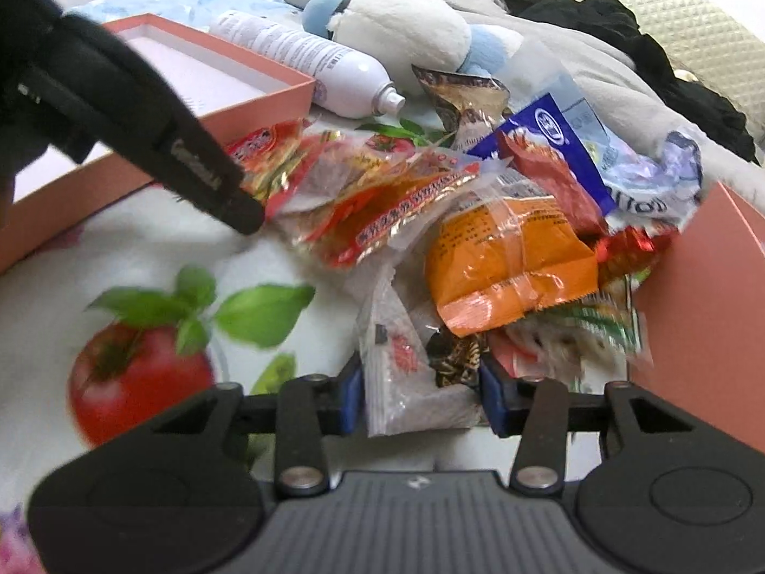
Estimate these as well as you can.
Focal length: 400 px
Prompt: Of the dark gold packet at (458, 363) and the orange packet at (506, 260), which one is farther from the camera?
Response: The orange packet.

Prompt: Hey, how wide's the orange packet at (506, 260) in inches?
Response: 2.2 inches.

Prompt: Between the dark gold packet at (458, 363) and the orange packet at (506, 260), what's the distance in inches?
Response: 2.0 inches.

